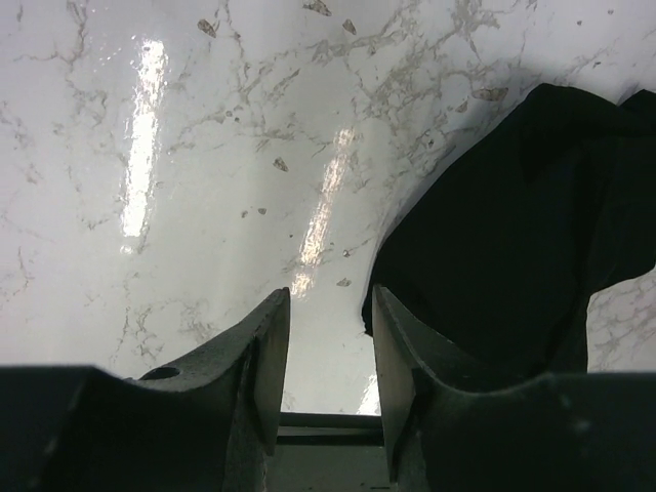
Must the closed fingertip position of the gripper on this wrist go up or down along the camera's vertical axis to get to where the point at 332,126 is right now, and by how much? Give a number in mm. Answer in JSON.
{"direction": "up", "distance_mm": 95}

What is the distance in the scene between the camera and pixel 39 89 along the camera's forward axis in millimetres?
211

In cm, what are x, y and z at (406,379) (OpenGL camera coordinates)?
(1.4, -2.7, -8.0)

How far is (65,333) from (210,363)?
25.6 centimetres

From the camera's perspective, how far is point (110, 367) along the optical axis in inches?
11.66

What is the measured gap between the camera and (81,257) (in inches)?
10.04

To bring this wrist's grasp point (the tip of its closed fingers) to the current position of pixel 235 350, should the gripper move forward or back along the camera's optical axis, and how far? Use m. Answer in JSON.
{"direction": "back", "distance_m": 0.060}

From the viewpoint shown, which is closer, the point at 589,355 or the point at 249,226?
the point at 249,226

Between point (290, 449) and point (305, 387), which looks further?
point (290, 449)

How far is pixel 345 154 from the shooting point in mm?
265

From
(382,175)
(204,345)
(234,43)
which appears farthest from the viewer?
(382,175)

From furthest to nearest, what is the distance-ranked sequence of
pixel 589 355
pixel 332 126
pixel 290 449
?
pixel 589 355
pixel 290 449
pixel 332 126

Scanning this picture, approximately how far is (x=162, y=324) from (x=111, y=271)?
0.053 m

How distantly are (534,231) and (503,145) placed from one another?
0.057 metres

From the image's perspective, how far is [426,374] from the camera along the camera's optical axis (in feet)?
0.242

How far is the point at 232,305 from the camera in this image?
296mm

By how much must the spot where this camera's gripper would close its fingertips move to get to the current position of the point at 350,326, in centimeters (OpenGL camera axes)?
(1.5, -4.7, -18.1)

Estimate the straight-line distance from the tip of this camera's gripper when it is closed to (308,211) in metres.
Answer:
0.135

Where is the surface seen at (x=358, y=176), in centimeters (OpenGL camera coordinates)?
(1.7, 4.8, -27.4)

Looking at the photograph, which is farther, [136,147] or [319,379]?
[319,379]

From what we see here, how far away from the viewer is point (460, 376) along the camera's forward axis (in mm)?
73

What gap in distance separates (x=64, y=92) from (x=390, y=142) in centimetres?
19.1

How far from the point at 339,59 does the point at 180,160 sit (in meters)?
0.113

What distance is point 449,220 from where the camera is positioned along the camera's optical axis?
10.53 inches

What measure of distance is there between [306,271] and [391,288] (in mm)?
64

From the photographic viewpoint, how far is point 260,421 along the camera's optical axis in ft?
0.296

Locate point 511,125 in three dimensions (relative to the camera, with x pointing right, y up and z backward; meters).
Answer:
(0.110, 0.075, -0.246)
